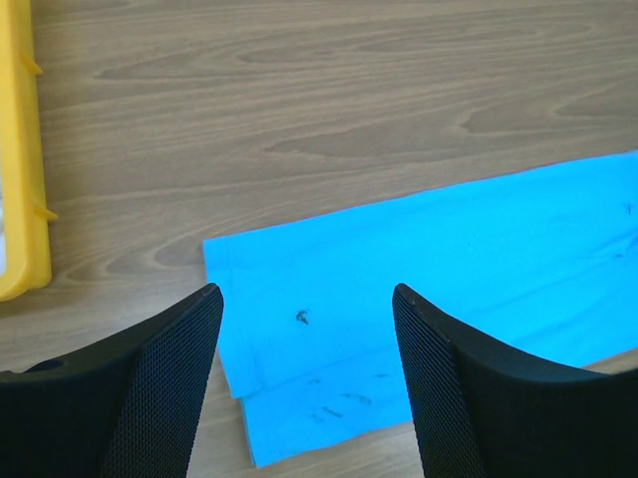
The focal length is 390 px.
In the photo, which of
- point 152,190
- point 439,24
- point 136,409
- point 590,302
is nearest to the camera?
point 136,409

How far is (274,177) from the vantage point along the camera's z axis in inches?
13.15

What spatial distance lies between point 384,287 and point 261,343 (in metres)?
0.11

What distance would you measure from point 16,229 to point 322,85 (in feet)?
0.87

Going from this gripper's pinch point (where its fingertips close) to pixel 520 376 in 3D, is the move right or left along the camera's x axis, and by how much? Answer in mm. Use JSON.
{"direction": "right", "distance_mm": 39}

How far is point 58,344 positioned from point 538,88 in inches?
19.38

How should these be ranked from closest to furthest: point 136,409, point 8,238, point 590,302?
point 136,409 < point 8,238 < point 590,302

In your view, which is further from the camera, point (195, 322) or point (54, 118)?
point (54, 118)

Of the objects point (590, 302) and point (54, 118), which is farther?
point (590, 302)

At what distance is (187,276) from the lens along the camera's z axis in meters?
0.30

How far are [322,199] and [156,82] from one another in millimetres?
178

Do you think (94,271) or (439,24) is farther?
(439,24)

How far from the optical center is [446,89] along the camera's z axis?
38.1 cm

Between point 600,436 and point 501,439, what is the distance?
19 millimetres

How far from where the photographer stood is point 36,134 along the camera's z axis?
0.978 feet

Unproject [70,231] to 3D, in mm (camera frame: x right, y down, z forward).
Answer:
(-195, -10, 299)

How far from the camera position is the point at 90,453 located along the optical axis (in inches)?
2.66

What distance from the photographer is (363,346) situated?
1.018ft

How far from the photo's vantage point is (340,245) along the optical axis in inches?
12.91

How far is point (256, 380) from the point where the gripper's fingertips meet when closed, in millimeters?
171

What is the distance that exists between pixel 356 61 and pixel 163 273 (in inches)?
10.33

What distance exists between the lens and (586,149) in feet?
1.28

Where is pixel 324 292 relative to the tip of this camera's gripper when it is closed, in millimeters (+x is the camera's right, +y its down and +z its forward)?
(9, 20, 167)

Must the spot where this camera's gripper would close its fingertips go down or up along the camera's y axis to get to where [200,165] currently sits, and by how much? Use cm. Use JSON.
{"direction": "up", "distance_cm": 8.4}

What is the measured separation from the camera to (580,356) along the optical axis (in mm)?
338

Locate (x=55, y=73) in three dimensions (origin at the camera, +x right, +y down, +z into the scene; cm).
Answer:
(-22.4, -14.4, 32.5)

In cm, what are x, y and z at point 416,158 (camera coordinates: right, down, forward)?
(8.7, -7.8, 35.9)
